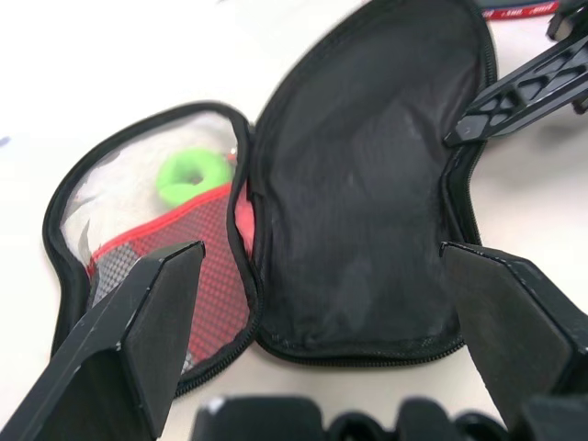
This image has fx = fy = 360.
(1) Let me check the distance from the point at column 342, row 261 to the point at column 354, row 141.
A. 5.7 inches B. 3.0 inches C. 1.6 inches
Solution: B. 3.0 inches
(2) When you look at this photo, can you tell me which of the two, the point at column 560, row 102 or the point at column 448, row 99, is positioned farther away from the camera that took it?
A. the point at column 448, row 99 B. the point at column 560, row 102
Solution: A. the point at column 448, row 99
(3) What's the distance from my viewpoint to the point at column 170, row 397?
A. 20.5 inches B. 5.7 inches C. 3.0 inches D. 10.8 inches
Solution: C. 3.0 inches
